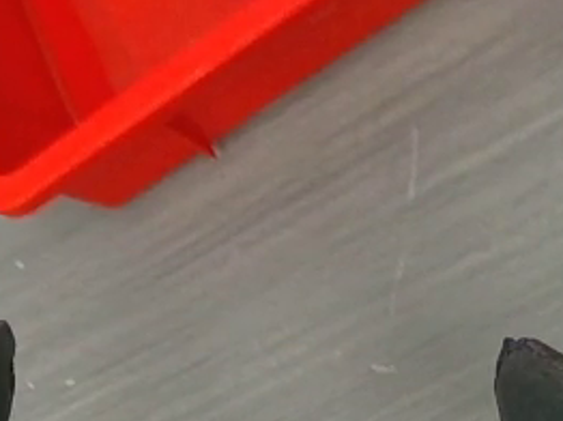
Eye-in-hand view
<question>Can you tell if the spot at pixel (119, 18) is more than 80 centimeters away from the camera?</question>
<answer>No</answer>
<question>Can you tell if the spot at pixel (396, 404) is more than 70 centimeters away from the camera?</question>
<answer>No</answer>
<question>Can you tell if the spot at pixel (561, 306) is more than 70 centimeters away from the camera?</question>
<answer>No</answer>
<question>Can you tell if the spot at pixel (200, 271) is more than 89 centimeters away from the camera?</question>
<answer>No</answer>
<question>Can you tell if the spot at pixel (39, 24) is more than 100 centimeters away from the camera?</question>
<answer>No</answer>
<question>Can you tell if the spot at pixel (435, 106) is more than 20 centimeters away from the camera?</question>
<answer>Yes</answer>
